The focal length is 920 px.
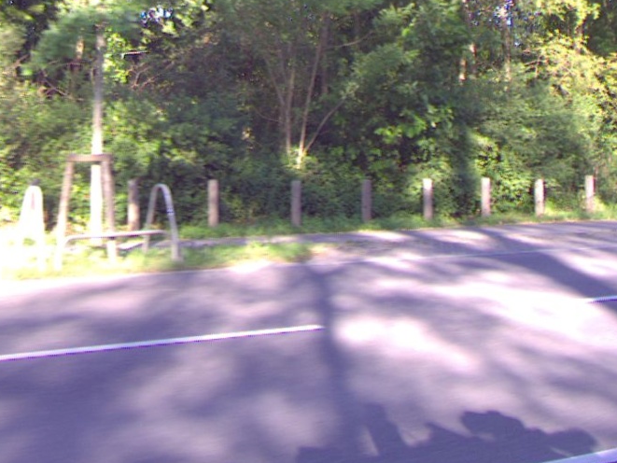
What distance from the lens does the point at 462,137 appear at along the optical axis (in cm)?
1987

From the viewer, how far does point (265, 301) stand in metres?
8.31

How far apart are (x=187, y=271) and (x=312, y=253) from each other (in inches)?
99.5

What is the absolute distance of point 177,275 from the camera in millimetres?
9318

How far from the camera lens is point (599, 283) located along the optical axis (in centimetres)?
1033

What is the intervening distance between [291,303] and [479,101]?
15.0 meters

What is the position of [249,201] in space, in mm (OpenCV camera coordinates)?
(-1120, -539, 17458)

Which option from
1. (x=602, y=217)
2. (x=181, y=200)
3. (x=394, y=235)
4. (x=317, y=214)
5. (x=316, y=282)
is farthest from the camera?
(x=602, y=217)

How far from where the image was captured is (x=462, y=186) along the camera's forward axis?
1975 cm

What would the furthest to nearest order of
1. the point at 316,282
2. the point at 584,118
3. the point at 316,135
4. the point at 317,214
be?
the point at 584,118
the point at 316,135
the point at 317,214
the point at 316,282

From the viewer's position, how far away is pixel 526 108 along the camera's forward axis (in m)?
21.7

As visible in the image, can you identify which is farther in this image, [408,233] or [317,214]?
[317,214]

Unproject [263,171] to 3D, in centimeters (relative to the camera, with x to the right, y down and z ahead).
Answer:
(-86, -108, 1759)

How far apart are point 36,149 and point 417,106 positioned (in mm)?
7882

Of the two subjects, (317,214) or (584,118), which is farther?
(584,118)

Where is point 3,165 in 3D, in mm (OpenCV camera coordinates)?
(-4917, -980, 14318)

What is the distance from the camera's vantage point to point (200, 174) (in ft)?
52.4

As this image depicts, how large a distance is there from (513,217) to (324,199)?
3850mm

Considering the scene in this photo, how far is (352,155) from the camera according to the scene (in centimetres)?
1986

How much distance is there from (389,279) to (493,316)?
2000 mm

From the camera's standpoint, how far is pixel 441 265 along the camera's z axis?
11065mm

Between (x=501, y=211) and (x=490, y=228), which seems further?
(x=501, y=211)

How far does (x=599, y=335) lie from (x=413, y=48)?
1347 cm
